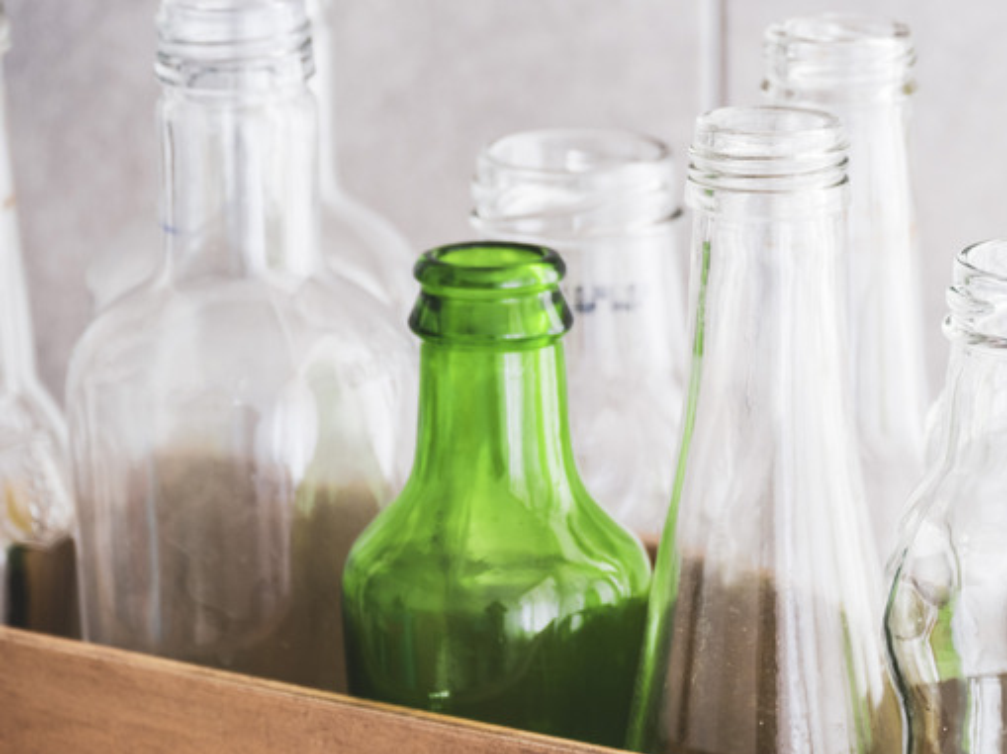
Q1. Distance from the tall clear bottle seen at (766, 483) to the green glass bottle seen at (497, 523)? Answer in mm. No need to be exact. Digits only.
A1. 53

Q2. Test: the green glass bottle seen at (497, 523) width greater than 84 millimeters? Return a boolean.
A2. false

Q3. Guess how far the green glass bottle seen at (497, 523) is from the lens. Answer in mm. No need to be exact. Digits only.
A3. 525

